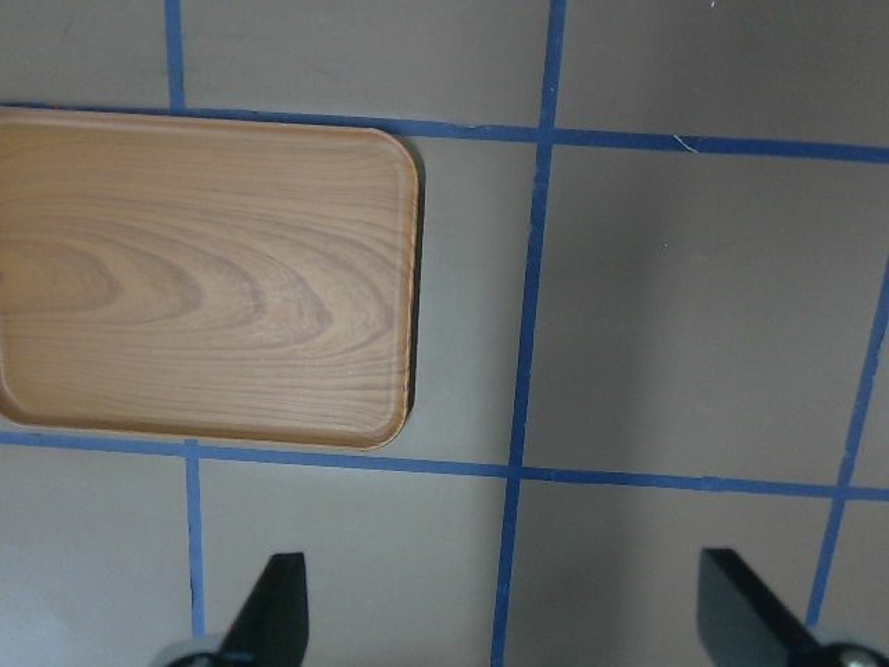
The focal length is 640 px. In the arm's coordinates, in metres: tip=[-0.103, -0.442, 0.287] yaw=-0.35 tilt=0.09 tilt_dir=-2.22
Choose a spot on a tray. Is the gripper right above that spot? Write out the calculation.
Tray: pixel (209, 277)
Spot straight below the gripper: (479, 332)
Error right in the picture: about -0.189 m
Error up in the picture: about 0.042 m
Picture right, in the arm's axes = (cos(yaw), sin(yaw)) = (cos(-0.35), sin(-0.35)) = (0.939, -0.343)
Picture up, in the arm's axes = (-sin(yaw), cos(yaw)) = (0.343, 0.939)
Move = error right * picture right + error up * picture up = -0.189 * (0.939, -0.343) + 0.042 * (0.343, 0.939) = (-0.163, 0.104) m
Target = tip + move = (-0.103, -0.442) + (-0.163, 0.104) = (-0.266, -0.338) m
Distance to move = sqrt((-0.163)^2 + 0.104^2) = 0.193 m
Lined up (within 0.02 m)? 0.193 >= 0.02, so no
